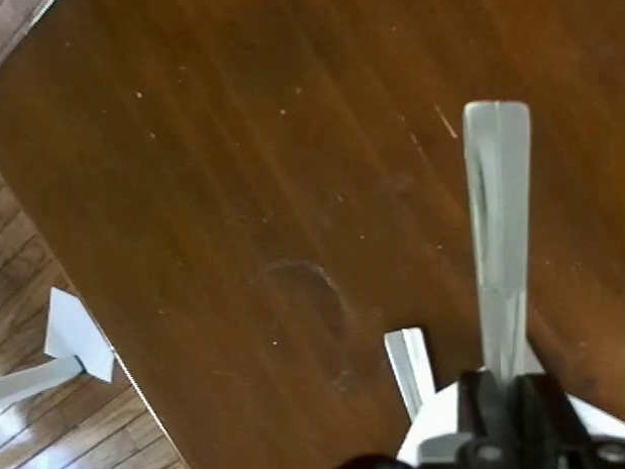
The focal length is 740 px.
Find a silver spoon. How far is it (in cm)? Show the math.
Location: (500, 205)
Endpoints: (496, 101), (503, 385)
Apparent span = √((503 − 496)² + (385 − 101)²) = 284 px
True span ≈ 6.1 cm
Distance = focal length × true span ÷ apparent span = 740 × 6.1 ÷ 284 = 15.9 cm
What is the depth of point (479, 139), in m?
0.158
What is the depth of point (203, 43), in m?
0.340
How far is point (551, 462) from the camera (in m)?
0.141
